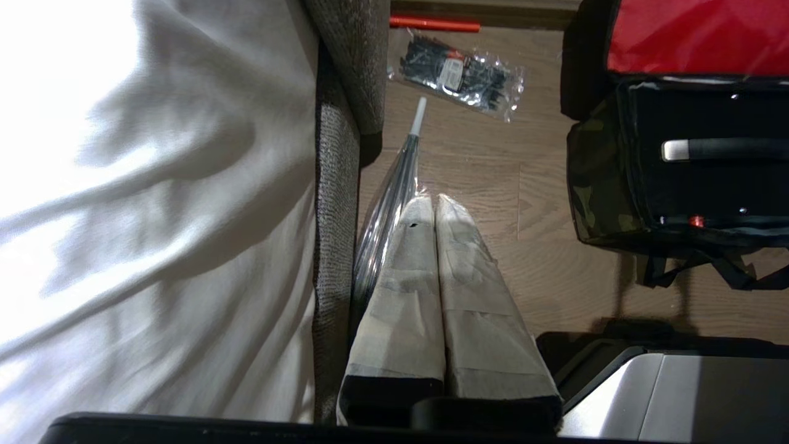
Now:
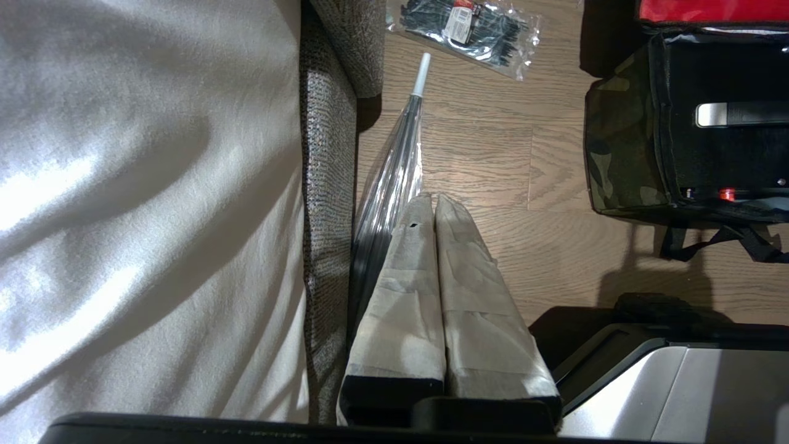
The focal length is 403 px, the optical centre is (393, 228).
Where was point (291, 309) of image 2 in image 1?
[303, 301]
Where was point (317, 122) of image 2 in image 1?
[328, 147]
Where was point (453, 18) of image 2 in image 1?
[447, 68]
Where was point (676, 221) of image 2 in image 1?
[656, 250]
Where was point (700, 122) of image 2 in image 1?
[666, 156]
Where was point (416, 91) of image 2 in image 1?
[414, 130]
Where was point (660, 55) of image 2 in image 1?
[626, 99]
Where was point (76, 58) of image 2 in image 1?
[182, 67]
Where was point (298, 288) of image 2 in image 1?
[308, 287]
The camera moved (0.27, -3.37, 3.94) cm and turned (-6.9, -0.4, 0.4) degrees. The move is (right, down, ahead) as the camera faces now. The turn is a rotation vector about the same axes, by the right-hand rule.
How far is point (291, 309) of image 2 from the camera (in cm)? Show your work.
Match in image 1: (303, 301)
Lens distortion: small
With the camera's turn undone = (303, 301) rotated by (6.9, 0.4, -0.4) degrees = (308, 252)
Shift in y = 252 - 309 = -57 px
Pixels from centre = 252 - 228 = 24 px
Depth = (focal length * move down - pixels from centre * move ahead) / shift = (403 * (-3.37) - 24 * 3.94) / (-57) = (-1358.11 - 94.56) / (-57) = -1452.67 / (-57) = 25.5 cm
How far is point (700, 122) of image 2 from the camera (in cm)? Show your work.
Match in image 1: (666, 156)
Lens distortion: small
With the camera's turn undone = (666, 156) rotated by (6.9, 0.4, -0.4) degrees = (678, 102)
Shift in x = 678 - 700 = -22 px
Pixels from centre = 678 - 393 = 285 px
Depth = (focal length * move right - pixels from centre * move ahead) / shift = (403 * 0.27 - 285 * 3.94) / (-22) = (108.81 - 1122.9) / (-22) = -1014.09 / (-22) = 46.1 cm
